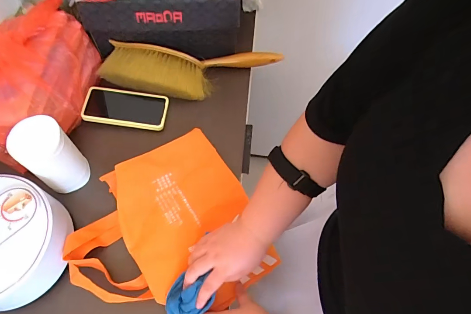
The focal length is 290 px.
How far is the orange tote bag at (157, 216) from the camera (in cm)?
49.9
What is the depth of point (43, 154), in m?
0.468
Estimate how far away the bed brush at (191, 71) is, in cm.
62.6
